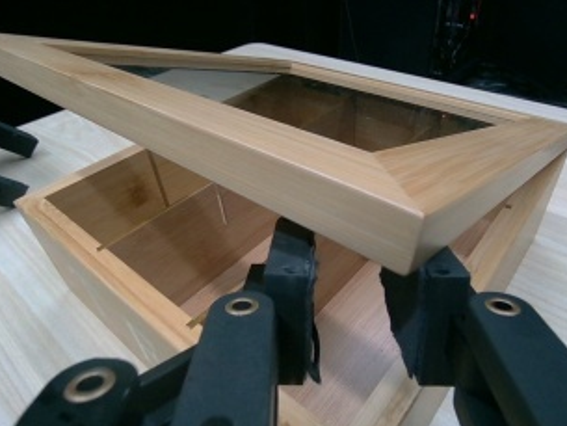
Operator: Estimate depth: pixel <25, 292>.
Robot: 28.4 cm
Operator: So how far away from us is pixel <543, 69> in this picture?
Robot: 166.1 cm
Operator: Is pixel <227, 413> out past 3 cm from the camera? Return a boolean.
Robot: true
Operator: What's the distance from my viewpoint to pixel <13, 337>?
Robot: 25.4 cm
